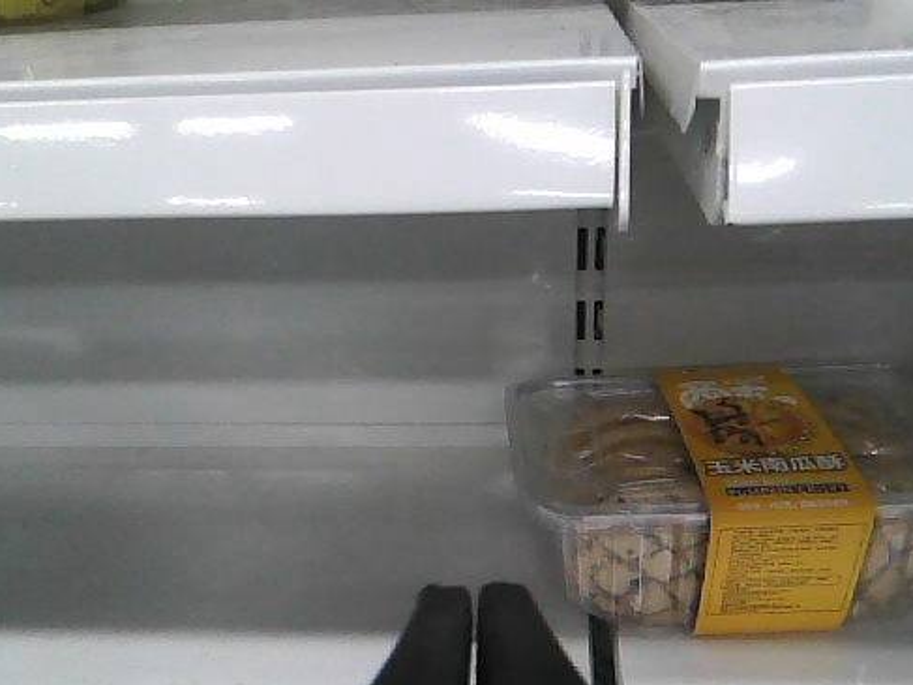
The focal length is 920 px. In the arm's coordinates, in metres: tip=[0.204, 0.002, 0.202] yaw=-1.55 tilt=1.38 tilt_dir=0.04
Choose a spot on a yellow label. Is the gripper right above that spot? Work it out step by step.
Yellow label: pixel (786, 492)
Spot straight below the gripper: below the picture
Offset right in the picture ≈ 0.136 m
Offset up in the picture ≈ 0.242 m
Picture right, in the arm's axes = (cos(yaw), sin(yaw)) = (cos(-1.55), sin(-1.55)) = (0.021, -1.000)
Picture up, in the arm's axes = (-sin(yaw), cos(yaw)) = (1.000, 0.021)
Move = offset right · picture right + offset up · picture up = 0.136 · (0.021, -1.000) + 0.242 · (1.000, 0.021) = (0.245, -0.131) m
Target = tip + move = (0.204, 0.002) + (0.245, -0.131) = (0.449, -0.129) m
Length of the move = √(0.245² + (-0.131)²) = 0.278 m
Lined up (within 0.02 m)? 0.278 ≥ 0.02, so no
